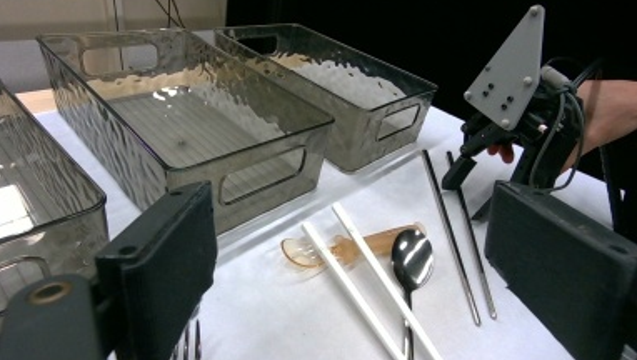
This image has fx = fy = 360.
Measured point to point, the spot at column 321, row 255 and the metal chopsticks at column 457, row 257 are 5 inches apart.
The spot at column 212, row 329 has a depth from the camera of 9 inches.
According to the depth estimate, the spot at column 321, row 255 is 11 inches from the camera.
